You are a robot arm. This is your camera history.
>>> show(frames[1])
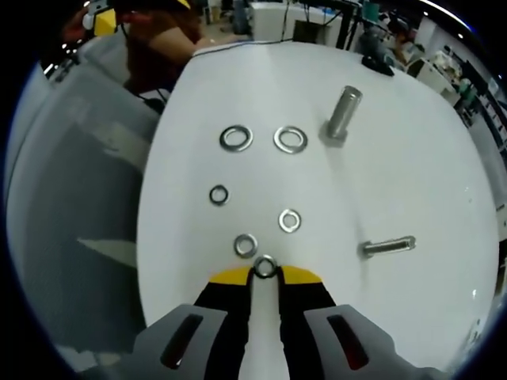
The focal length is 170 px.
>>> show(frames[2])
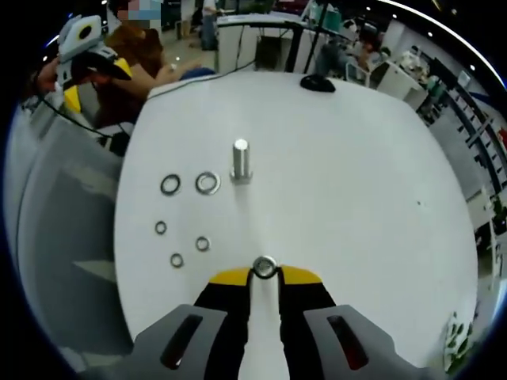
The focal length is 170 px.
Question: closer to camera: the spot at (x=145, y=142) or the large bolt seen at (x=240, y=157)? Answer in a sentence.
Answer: Of the spot at (x=145, y=142) and the large bolt seen at (x=240, y=157), the shallower in depth is the large bolt seen at (x=240, y=157).

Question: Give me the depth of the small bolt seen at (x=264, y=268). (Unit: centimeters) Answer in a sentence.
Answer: The distance from the camera to the small bolt seen at (x=264, y=268) is 12.4 cm.

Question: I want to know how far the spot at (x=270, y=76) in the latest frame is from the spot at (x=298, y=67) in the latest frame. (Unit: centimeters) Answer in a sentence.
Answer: The segment joining the spot at (x=270, y=76) in the latest frame and the spot at (x=298, y=67) in the latest frame has a length of 163.0 cm.

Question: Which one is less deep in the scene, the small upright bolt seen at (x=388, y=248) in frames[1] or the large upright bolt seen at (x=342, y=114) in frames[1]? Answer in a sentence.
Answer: Of the two, the small upright bolt seen at (x=388, y=248) in frames[1] and the large upright bolt seen at (x=342, y=114) in frames[1], the one nearest the camera is the small upright bolt.

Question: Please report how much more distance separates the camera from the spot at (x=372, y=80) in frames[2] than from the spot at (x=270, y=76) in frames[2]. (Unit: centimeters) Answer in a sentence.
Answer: The extra depth of the spot at (x=372, y=80) in frames[2] over the spot at (x=270, y=76) in frames[2] is 158.2 cm.

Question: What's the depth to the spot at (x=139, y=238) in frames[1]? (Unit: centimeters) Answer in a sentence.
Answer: From where the picture was taken, the spot at (x=139, y=238) in frames[1] is about 13.2 cm away.

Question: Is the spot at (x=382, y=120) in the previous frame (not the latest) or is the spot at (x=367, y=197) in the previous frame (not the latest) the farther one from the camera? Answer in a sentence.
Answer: Between the spot at (x=382, y=120) in the previous frame (not the latest) and the spot at (x=367, y=197) in the previous frame (not the latest), the greater distance from the camera belongs to the spot at (x=382, y=120) in the previous frame (not the latest).

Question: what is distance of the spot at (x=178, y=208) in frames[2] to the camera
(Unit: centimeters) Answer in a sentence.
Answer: Seen from the camera, the spot at (x=178, y=208) in frames[2] lies at a depth of 21.0 cm.

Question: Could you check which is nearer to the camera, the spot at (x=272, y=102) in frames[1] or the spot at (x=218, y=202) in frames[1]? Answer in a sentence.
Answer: Out of the spot at (x=272, y=102) in frames[1] and the spot at (x=218, y=202) in frames[1], closest to the camera is the spot at (x=218, y=202) in frames[1].

